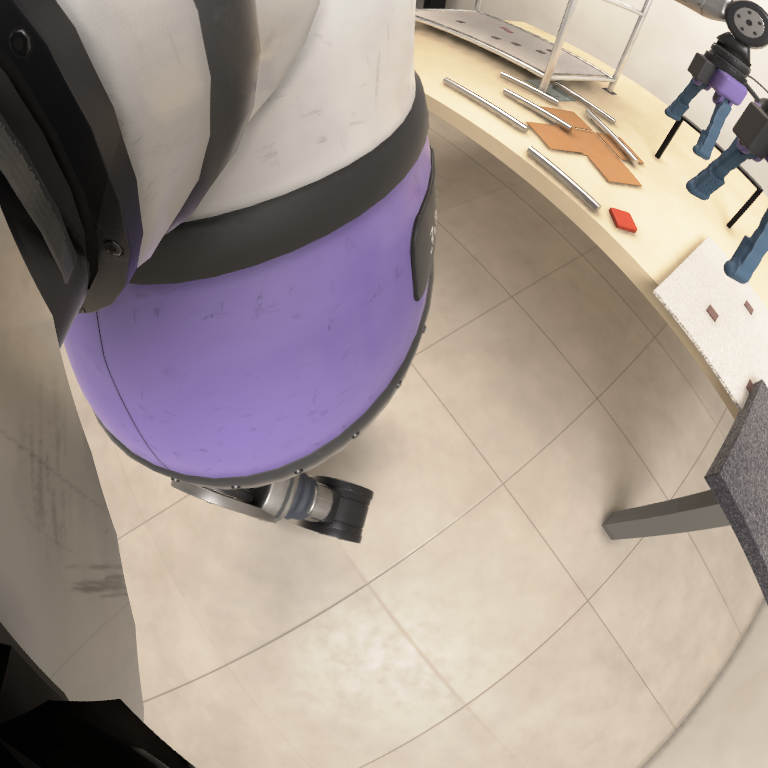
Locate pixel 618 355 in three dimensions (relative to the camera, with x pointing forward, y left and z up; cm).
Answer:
(132.8, -92.9, 11.3)

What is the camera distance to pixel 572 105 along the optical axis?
761 millimetres

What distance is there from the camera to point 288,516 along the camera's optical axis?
0.652 metres

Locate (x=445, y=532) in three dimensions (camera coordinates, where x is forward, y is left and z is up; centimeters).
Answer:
(104.7, -17.8, -42.9)

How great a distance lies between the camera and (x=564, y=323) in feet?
4.466

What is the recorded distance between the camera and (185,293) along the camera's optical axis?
0.154 metres

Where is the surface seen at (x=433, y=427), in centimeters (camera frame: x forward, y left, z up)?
(116.8, -15.2, -13.3)

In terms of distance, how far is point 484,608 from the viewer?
0.962 meters

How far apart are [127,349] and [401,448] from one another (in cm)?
100.8

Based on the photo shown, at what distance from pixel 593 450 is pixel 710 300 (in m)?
0.790

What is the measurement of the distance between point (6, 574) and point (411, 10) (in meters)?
0.222

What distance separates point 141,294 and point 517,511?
3.765 feet

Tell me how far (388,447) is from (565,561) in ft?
2.208

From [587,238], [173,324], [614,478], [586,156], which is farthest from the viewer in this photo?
[587,238]

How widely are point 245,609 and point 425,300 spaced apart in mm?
1018

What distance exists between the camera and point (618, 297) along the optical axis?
1.447 metres

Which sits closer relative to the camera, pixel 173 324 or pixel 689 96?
pixel 173 324

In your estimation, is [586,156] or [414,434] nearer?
[586,156]

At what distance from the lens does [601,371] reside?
129.2cm

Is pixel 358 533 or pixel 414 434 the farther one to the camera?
pixel 414 434

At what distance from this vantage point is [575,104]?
0.768 metres

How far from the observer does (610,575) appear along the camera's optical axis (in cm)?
100.4

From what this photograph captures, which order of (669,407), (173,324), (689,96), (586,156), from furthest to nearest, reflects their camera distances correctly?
(669,407)
(586,156)
(689,96)
(173,324)
